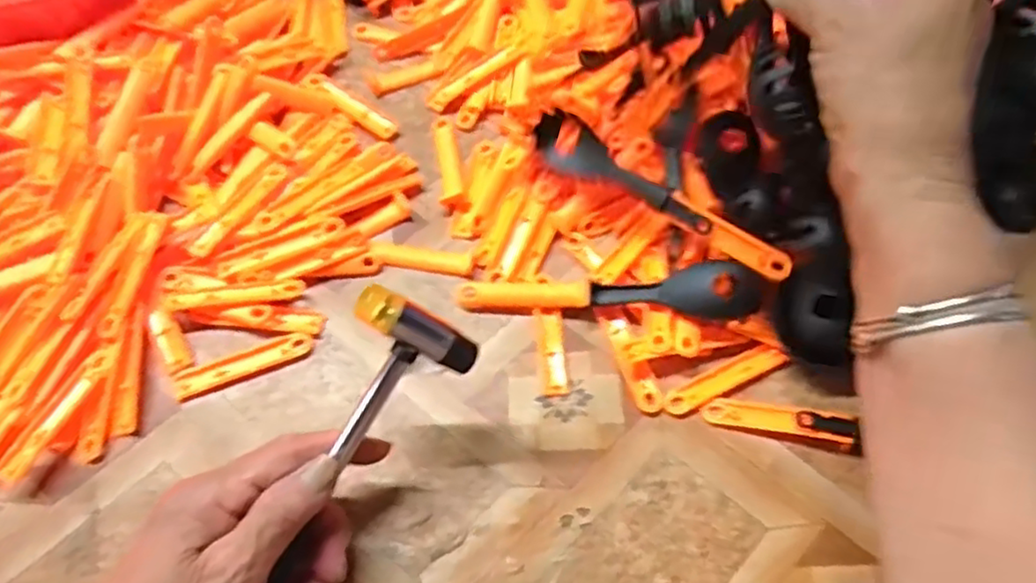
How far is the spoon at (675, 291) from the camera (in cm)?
39.0
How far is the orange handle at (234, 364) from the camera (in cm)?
38.4
